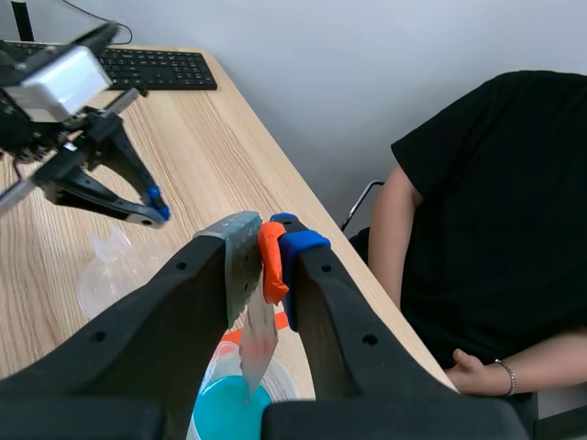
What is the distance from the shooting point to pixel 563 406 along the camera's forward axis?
1.380 m

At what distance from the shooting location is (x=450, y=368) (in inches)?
26.72

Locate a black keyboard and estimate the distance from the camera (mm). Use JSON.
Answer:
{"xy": [157, 67], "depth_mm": 693}

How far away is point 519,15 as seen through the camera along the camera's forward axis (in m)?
0.672

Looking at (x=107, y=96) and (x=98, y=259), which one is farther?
(x=107, y=96)

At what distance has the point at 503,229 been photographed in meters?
0.589

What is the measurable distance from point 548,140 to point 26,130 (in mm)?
657

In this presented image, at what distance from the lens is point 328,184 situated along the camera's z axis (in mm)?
1027

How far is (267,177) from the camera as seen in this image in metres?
0.614

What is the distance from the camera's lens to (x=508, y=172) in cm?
58.1

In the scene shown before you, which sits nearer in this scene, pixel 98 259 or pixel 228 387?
pixel 228 387

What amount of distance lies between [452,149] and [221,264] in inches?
24.82

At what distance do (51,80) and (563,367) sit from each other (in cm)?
80.0

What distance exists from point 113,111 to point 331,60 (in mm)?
600

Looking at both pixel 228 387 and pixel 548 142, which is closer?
pixel 228 387

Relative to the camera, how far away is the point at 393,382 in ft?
0.188

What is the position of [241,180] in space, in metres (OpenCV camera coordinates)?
(-0.094, -0.062, 0.590)

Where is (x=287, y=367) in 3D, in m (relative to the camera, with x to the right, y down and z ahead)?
(-0.014, 0.174, 0.417)
